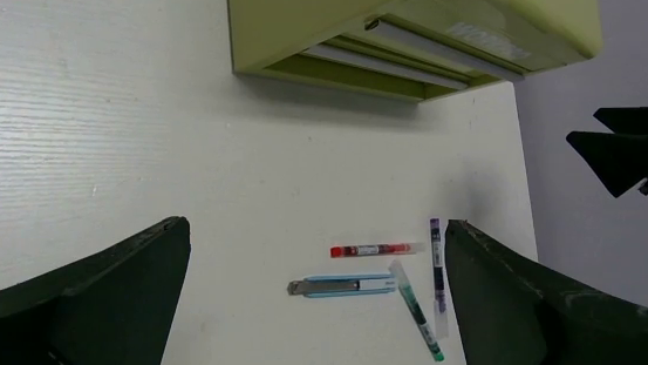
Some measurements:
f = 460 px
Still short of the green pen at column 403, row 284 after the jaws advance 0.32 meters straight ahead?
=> Nope
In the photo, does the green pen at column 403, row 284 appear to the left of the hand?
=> Nope
